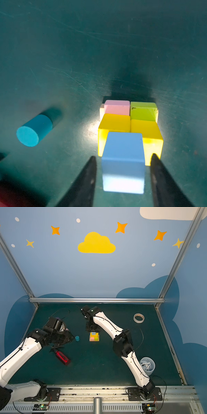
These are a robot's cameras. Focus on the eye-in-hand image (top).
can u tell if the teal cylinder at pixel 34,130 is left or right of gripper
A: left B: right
A
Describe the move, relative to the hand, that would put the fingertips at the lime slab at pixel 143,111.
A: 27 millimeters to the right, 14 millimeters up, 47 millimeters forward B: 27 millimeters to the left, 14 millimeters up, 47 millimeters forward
A
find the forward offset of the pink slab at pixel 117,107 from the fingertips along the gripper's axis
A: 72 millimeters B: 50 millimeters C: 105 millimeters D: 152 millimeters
B
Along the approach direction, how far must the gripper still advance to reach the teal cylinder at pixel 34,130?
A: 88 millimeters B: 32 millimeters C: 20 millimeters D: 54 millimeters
D
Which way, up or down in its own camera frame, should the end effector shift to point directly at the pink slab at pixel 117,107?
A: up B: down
A
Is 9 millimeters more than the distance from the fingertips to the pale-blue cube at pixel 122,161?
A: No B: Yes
A
